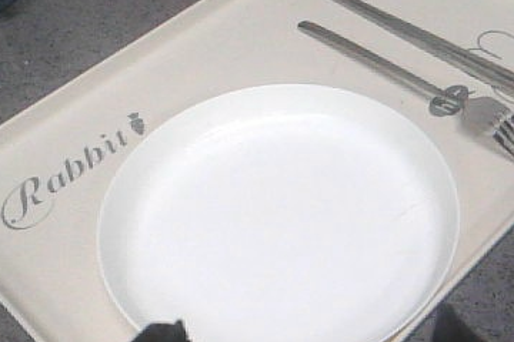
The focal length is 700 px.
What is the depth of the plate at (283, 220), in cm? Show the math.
True size ≈ 18.2 cm
Opposite edges: (99, 229), (459, 229)
Size in the image = 459 - 99 = 360 px
Distance = focal length · true size / size in the image = 700 · 18.2 / 360 = 35.4 cm
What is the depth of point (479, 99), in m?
0.42
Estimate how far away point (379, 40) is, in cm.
46.4
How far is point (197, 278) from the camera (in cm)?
35.3
